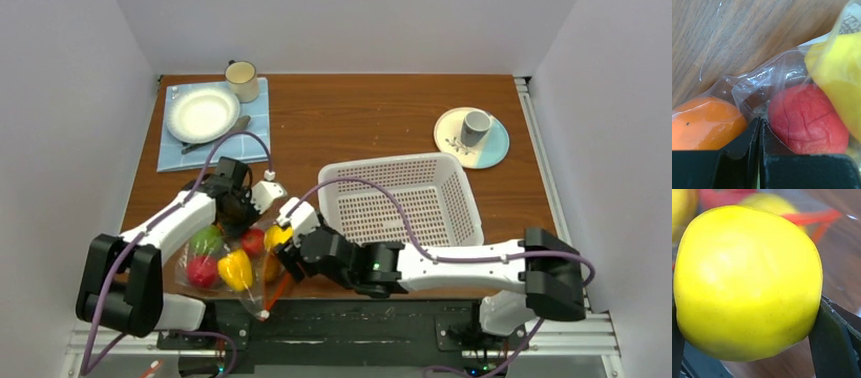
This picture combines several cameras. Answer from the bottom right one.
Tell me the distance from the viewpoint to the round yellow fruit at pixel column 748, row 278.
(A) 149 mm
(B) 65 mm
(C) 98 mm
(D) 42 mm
(C) 98 mm
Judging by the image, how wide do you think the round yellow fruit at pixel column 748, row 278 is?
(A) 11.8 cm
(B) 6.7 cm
(B) 6.7 cm
